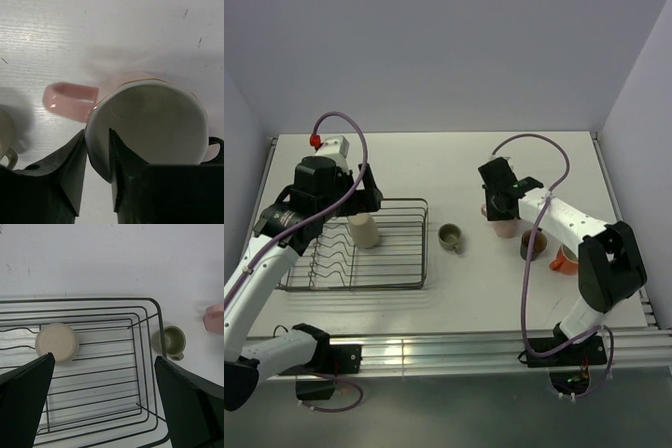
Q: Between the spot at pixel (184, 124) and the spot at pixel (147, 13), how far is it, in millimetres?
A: 131 mm
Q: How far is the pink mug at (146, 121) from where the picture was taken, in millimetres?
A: 198 mm
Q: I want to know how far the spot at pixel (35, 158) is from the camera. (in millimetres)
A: 243 mm
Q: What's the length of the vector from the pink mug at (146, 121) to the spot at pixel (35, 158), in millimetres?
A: 156 mm
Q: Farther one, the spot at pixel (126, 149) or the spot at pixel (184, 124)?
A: The spot at pixel (184, 124)
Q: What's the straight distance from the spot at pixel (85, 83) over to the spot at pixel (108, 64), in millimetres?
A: 34 mm
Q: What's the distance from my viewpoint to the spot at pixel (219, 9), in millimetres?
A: 205 mm
